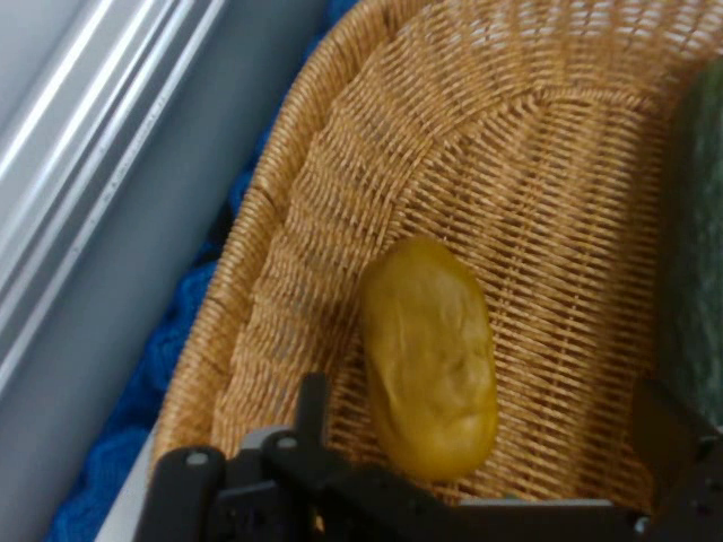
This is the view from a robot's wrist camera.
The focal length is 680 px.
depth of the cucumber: 0.251 meters.
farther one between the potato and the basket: The basket.
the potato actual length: 0.090 meters.
